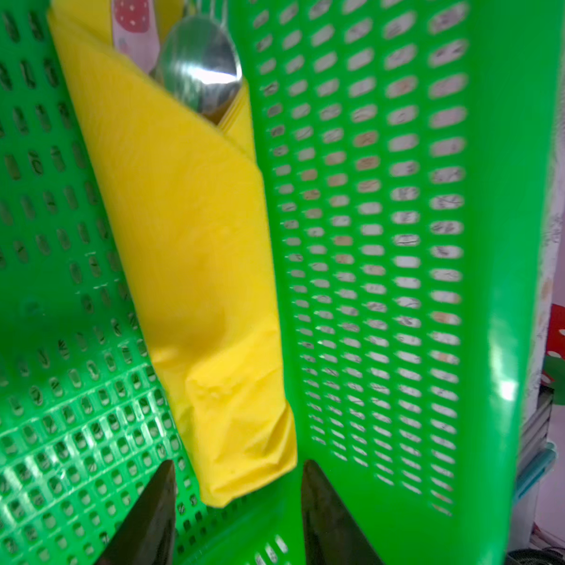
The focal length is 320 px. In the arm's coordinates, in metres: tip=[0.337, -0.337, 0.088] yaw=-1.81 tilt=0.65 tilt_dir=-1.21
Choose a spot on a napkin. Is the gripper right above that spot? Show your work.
Napkin: at (180, 181)
Going straight down, the gripper lands at: (182, 418)
Error right in the image ~ -0.003 m
Error up in the image ~ 0.086 m
Image right, in the arm's axes = (cos(yaw), sin(yaw)) = (cos(-1.81), sin(-1.81)) = (-0.237, -0.972)
Image up, in the arm's axes = (-sin(yaw), cos(yaw)) = (0.972, -0.237)
Move = error right * image right + error up * image up = -0.003 * (-0.237, -0.972) + 0.086 * (0.972, -0.237) = (0.084, -0.017) m
Goal = tip + move = (0.337, -0.337) + (0.084, -0.017) = (0.421, -0.354) m
Distance to move = sqrt(0.084**2 + (-0.017)**2) = 0.086 m
Lined up (within 0.02 m)? 0.086 >= 0.02, so no
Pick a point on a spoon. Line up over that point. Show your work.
Spoon: at (198, 65)
Going straight down, the gripper lands at: (182, 418)
Error right in the image ~ 0.005 m
Error up in the image ~ 0.123 m
Image right, in the arm's axes = (cos(yaw), sin(yaw)) = (cos(-1.81), sin(-1.81)) = (-0.237, -0.972)
Image up, in the arm's axes = (-sin(yaw), cos(yaw)) = (0.972, -0.237)
Move = error right * image right + error up * image up = 0.005 * (-0.237, -0.972) + 0.123 * (0.972, -0.237) = (0.118, -0.034) m
Goal = tip + move = (0.337, -0.337) + (0.118, -0.034) = (0.455, -0.371) m
Distance to move = sqrt(0.118**2 + (-0.034)**2) = 0.123 m
Already lined up (within 0.02 m)? 0.123 >= 0.02, so no
